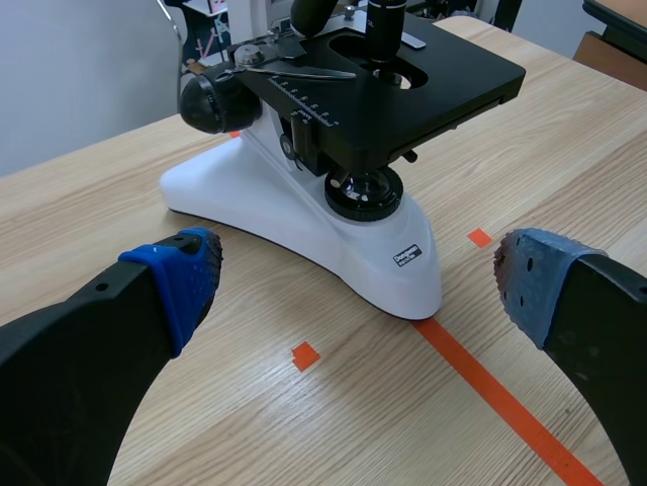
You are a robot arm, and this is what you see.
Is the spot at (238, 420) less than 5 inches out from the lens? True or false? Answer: false
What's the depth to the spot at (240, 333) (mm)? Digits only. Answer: 337
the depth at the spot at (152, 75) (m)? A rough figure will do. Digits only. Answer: 1.43
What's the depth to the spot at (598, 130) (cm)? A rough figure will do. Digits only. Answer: 52
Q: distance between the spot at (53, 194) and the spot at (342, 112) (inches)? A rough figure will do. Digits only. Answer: 15
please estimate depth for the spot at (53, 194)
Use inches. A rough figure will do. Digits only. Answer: 17
